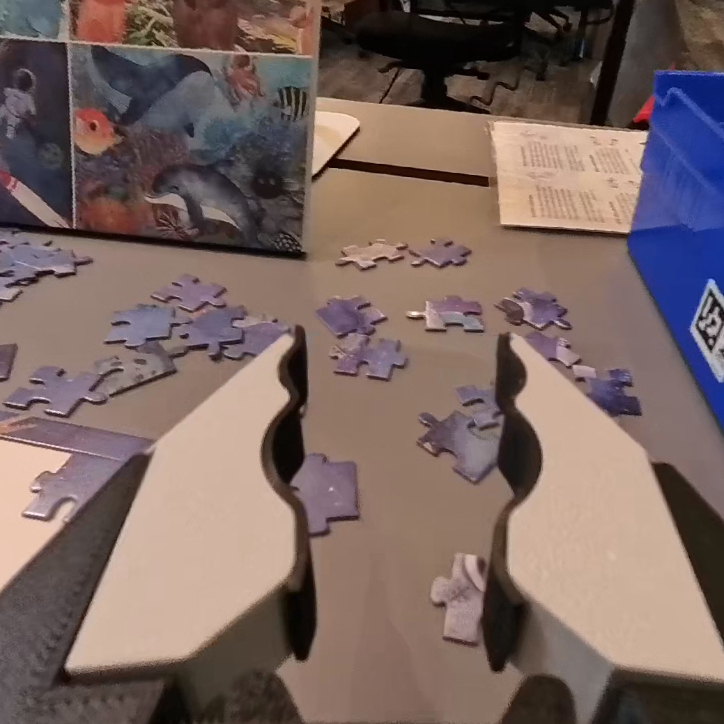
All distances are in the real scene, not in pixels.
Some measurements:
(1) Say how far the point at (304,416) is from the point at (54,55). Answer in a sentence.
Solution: Between the point at (304,416) and the point at (54,55), the distance is 28.6cm.
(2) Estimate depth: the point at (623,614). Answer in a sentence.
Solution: From the viewpoint of this photo, the point at (623,614) is 6.4cm away.
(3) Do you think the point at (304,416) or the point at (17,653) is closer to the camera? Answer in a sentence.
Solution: Depth-wise, of the point at (304,416) and the point at (17,653), the nearer is the point at (17,653).
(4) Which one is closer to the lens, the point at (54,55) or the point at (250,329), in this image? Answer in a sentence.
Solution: Of the point at (54,55) and the point at (250,329), the lower depth value goes to the point at (250,329).
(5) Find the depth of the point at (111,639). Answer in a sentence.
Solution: The z-distance from the camera to the point at (111,639) is 6.6cm.
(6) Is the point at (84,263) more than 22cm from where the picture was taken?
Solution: yes
